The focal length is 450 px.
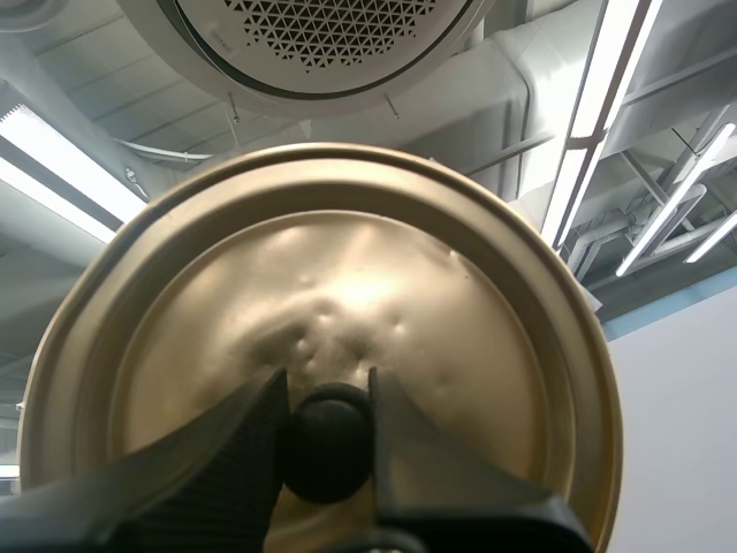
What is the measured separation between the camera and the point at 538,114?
195.7 centimetres

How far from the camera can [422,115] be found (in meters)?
1.830

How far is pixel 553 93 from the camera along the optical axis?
6.193 ft

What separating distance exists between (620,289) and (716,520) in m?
3.829

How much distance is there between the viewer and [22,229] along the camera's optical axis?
5.517 ft

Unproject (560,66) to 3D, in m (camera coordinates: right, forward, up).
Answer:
(0.757, 1.815, 0.831)

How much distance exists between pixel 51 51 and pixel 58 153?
44.0 cm

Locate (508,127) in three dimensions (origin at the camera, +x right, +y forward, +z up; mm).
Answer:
(592, 1979, 632)

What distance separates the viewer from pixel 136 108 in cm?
170.4

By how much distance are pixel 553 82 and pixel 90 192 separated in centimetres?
177.8

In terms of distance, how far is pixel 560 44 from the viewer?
1.770m

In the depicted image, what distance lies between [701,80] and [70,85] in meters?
2.512

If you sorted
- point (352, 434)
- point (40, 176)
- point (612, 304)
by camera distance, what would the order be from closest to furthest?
1. point (352, 434)
2. point (40, 176)
3. point (612, 304)

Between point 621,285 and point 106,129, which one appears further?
point 621,285

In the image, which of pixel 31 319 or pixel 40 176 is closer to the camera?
pixel 40 176

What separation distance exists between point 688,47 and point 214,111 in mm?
1900

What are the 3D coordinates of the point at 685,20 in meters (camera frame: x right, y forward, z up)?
(1.151, 1.648, 0.925)

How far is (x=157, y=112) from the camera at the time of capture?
5.729ft

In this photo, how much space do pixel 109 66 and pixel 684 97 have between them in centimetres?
234.8

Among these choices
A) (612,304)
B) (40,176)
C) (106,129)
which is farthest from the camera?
(612,304)

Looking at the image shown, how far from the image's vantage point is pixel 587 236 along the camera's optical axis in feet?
11.254

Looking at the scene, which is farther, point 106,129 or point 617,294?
point 617,294

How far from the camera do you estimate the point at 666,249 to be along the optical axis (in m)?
3.585
